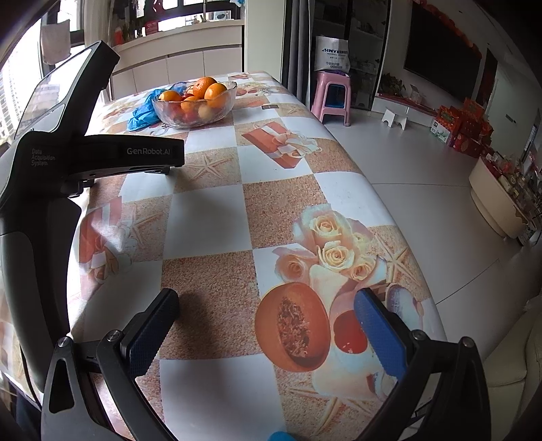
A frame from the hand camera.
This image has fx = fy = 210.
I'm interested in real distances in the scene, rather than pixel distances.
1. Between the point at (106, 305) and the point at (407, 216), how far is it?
Around 48.7 in
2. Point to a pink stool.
(334, 97)
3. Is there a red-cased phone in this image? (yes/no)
No
